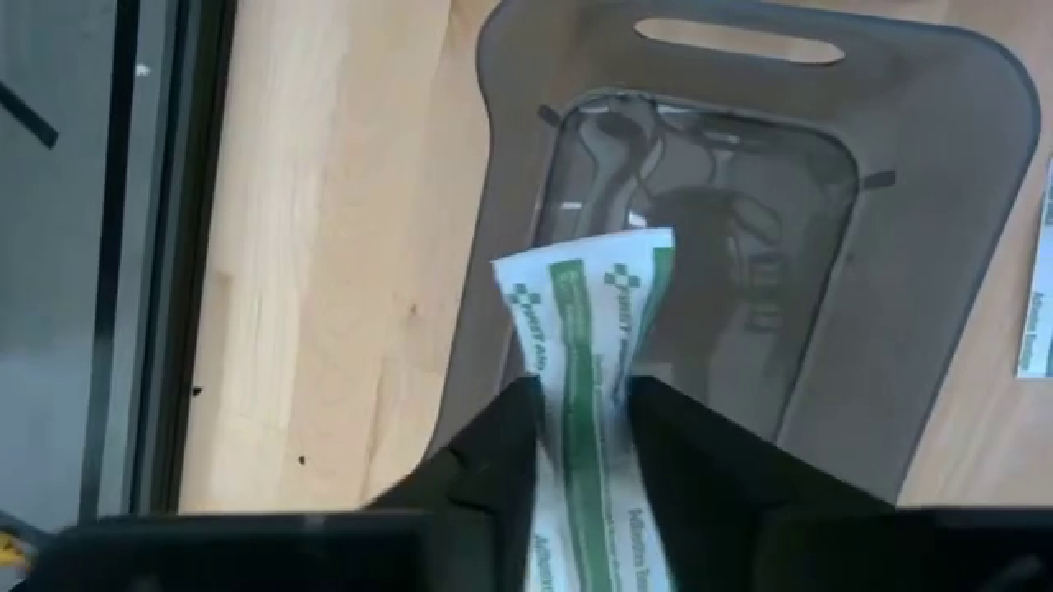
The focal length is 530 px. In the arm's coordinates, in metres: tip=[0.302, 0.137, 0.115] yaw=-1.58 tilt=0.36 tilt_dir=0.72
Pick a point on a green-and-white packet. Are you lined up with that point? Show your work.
Green-and-white packet: at (583, 286)
Spot straight below the gripper: (580, 394)
Offset right in the image ≈ 0.003 m
Offset up in the image ≈ 0.023 m
Image right, in the arm's axes = (cos(yaw), sin(yaw)) = (cos(-1.58), sin(-1.58)) = (-0.009, -1.000)
Image up, in the arm's axes = (-sin(yaw), cos(yaw)) = (1.000, -0.009)
Move = offset right × image right + offset up × image up = 0.003 × (-0.009, -1.000) + 0.023 × (1.000, -0.009) = (0.023, -0.003) m
Target = tip + move = (0.302, 0.137) + (0.023, -0.003) = (0.325, 0.134) m
Length of the move = √(0.023² + (-0.003)²) = 0.023 m
Lined up (within 0.02 m)? 0.023 ≥ 0.02, so no
